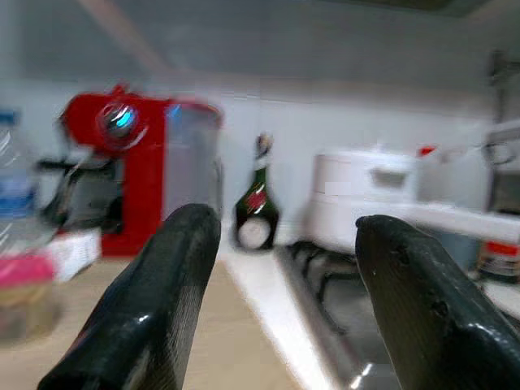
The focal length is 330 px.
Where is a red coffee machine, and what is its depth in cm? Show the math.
Position in the image: (159, 142)
Edges: (67, 171), (218, 171)
Span in pixels = 218 - 67 = 151 px
True span ≈ 25.9 cm
Distance = focal length * true span / span in pixels = 330 * 25.9 / 151 = 56.6 cm
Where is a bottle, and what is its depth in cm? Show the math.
Position in the image: (257, 214)
Edges: (257, 139), (257, 249)
Span in pixels = 249 - 139 = 110 px
True span ≈ 23.0 cm
Distance = focal length * true span / span in pixels = 330 * 23.0 / 110 = 69.0 cm
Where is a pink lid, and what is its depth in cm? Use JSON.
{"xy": [26, 268], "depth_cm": 29.9}
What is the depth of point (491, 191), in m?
0.632
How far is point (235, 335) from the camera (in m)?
0.336
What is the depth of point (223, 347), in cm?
31.0
